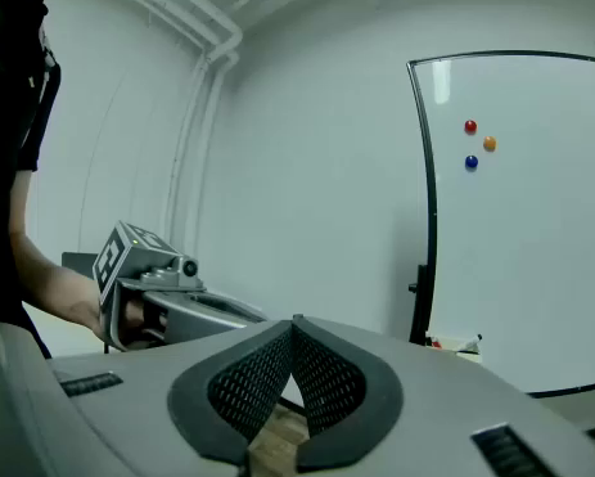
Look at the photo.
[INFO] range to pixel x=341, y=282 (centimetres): 95.0
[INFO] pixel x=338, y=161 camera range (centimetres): 97.4
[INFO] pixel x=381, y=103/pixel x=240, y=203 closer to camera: pixel x=381, y=103
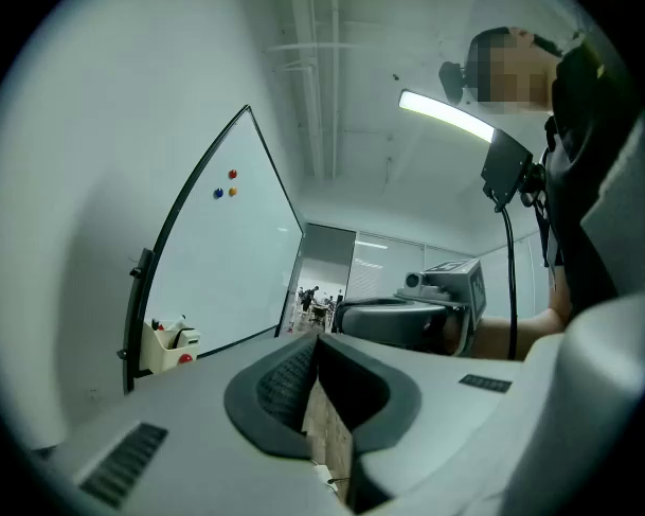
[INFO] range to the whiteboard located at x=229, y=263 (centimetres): 56.6
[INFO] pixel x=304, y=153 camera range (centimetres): 245.9
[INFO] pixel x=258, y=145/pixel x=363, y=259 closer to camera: pixel x=258, y=145
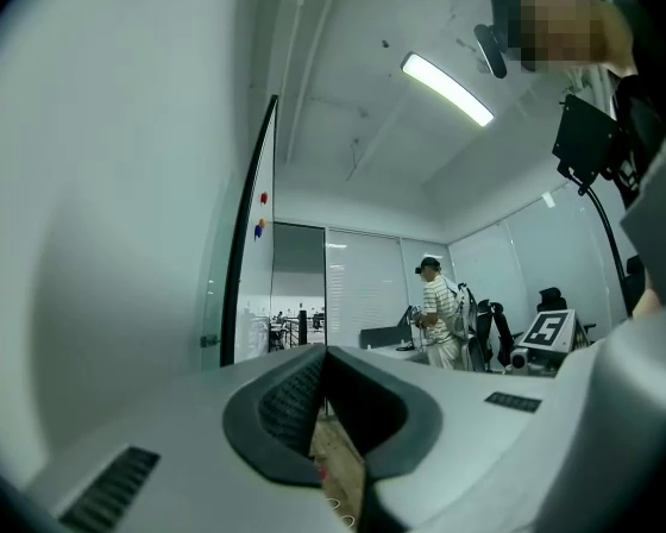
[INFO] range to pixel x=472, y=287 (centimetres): 275.2
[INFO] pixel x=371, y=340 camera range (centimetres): 220.2
